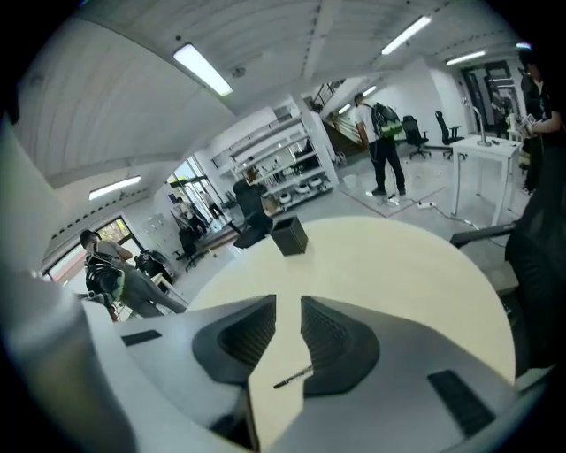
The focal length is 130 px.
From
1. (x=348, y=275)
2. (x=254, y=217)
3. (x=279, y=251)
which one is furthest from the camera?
(x=254, y=217)

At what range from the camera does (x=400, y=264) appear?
0.884 feet

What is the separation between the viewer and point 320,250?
0.456m

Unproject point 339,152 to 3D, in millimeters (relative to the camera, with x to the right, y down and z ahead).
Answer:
(1817, -2592, 3914)

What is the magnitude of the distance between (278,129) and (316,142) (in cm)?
96.8

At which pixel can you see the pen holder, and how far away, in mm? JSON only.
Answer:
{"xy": [289, 236], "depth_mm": 450}

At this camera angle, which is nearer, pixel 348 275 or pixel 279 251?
pixel 348 275

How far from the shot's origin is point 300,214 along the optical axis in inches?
113.72

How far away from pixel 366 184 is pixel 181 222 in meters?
5.694

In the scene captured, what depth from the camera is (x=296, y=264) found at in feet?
1.472

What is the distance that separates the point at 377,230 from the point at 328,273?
231mm

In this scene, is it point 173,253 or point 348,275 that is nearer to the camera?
point 348,275

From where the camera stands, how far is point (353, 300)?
263 millimetres

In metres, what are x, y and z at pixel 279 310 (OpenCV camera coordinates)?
(-0.013, 0.217, 0.324)

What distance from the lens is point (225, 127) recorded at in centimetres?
266.1

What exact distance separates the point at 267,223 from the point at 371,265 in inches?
61.58

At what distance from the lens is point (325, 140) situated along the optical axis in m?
4.163

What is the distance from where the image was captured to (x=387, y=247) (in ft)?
1.083

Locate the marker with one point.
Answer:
(292,378)
